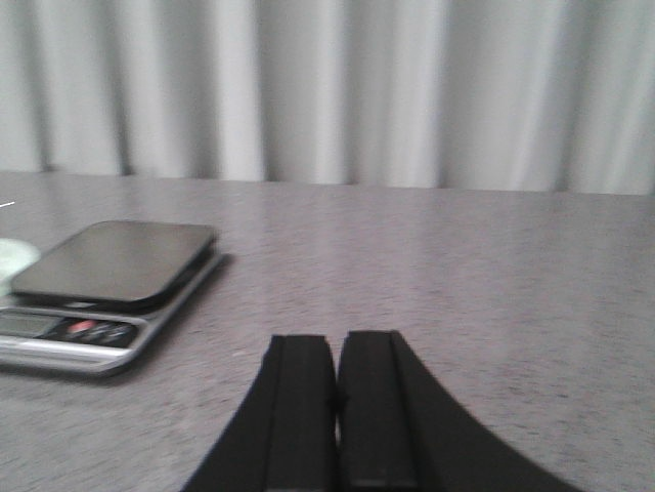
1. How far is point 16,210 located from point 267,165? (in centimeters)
33.2 cm.
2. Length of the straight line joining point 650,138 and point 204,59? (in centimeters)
61.3 cm.
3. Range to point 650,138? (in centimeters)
64.9 cm.
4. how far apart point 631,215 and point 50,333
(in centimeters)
62.9 cm.
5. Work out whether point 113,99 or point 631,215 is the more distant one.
Point 113,99.
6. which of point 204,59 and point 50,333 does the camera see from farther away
Point 204,59.
